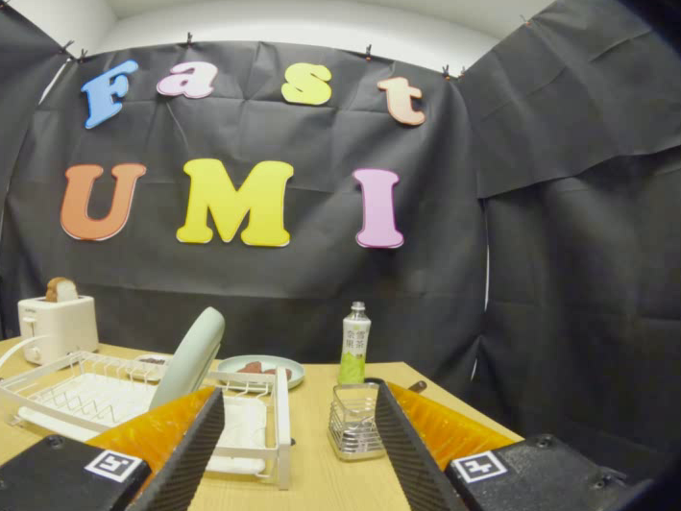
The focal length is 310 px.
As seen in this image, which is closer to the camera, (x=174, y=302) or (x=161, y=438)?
(x=161, y=438)

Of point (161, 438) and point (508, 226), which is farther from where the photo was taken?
point (508, 226)

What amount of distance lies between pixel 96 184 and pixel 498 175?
138.9 centimetres

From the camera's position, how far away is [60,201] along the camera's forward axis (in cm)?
71.2

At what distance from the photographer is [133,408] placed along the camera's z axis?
340mm

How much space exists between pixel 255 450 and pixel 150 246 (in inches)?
31.23

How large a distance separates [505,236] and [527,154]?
0.338 m

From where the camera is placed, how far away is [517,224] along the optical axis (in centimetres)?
90.4

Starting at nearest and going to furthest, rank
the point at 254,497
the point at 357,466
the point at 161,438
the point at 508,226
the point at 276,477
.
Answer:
the point at 161,438, the point at 254,497, the point at 276,477, the point at 357,466, the point at 508,226

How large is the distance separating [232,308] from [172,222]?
0.356 metres

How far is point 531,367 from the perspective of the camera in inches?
29.81

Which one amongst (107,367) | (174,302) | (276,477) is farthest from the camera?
(174,302)

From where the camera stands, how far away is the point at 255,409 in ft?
1.419

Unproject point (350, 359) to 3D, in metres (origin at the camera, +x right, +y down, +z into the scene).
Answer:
(0.025, 0.259, 0.639)

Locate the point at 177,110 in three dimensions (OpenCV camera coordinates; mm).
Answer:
(-546, -591, 853)

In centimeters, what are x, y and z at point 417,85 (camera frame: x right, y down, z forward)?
(36.1, -85.6, 113.1)

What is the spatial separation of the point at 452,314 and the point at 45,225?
1484 millimetres

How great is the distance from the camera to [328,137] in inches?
39.73

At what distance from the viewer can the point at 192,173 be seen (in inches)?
33.87

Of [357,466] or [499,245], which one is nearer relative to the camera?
[357,466]

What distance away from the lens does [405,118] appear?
42.68 inches

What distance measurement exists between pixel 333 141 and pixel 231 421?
3.218 ft

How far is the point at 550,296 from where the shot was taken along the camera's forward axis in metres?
0.746
